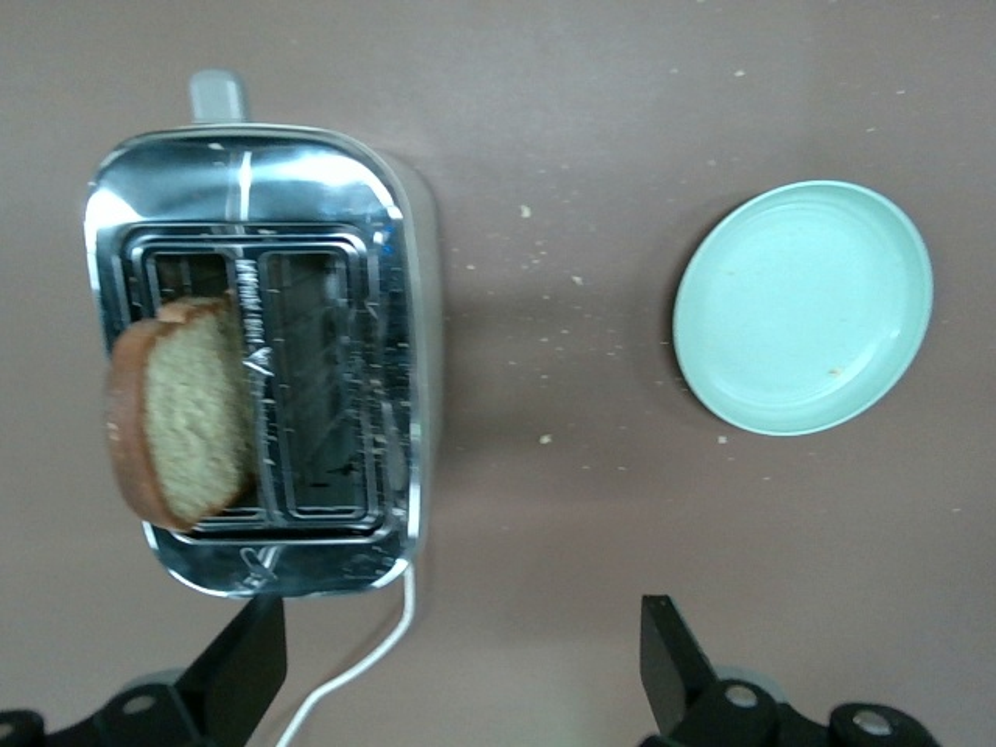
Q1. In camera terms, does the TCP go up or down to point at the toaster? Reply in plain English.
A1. Head up to aim at the toaster.

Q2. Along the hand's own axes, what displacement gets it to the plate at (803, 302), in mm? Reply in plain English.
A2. The hand-frame displacement from the fingertips to the plate at (803, 302) is 248 mm right, 96 mm up and 322 mm forward.

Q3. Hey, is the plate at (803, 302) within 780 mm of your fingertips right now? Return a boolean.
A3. true

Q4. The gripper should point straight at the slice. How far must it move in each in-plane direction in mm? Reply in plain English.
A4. 138 mm left and 52 mm up, then it's aligned.

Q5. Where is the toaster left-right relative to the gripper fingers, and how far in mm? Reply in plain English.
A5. Estimate: 83 mm left.

